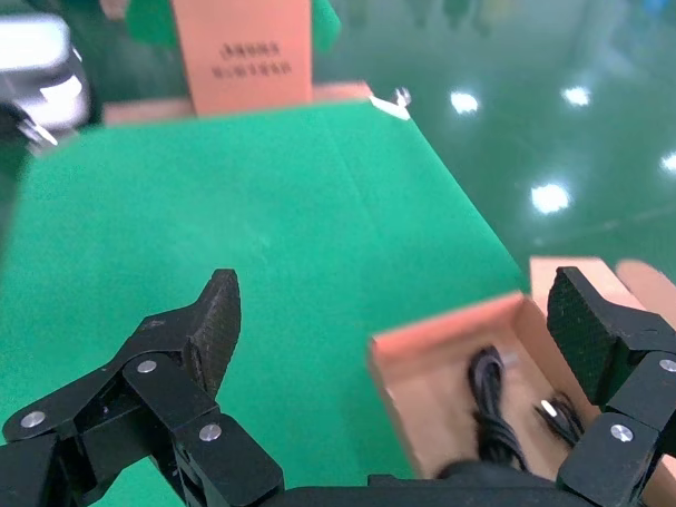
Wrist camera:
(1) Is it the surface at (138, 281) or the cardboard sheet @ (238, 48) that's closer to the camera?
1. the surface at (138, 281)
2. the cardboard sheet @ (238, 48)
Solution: 1. the surface at (138, 281)
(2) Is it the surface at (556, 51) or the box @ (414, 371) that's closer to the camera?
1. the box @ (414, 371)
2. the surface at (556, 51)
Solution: 1. the box @ (414, 371)
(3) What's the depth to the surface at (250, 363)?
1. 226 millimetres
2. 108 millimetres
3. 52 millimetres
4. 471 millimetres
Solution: 4. 471 millimetres
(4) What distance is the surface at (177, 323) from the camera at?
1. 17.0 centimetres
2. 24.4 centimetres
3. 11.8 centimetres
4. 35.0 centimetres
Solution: 3. 11.8 centimetres
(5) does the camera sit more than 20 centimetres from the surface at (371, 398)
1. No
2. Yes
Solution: 2. Yes
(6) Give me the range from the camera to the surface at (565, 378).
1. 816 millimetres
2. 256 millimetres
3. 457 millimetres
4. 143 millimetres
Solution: 3. 457 millimetres
